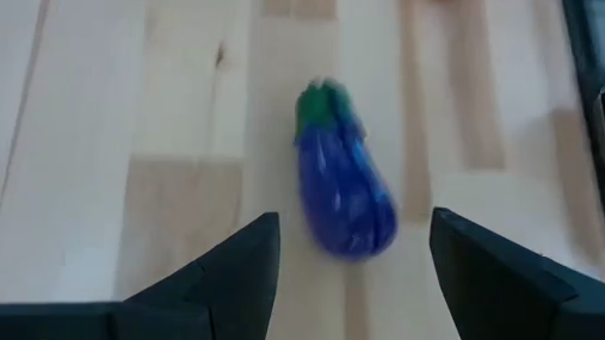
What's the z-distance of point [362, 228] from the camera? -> It's 13.8 cm away.
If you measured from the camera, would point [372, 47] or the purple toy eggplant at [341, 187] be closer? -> The purple toy eggplant at [341, 187] is in front.
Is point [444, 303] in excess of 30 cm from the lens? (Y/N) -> N.
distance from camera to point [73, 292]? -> About 14.9 cm.
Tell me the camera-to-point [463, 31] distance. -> Estimated at 20.7 cm.
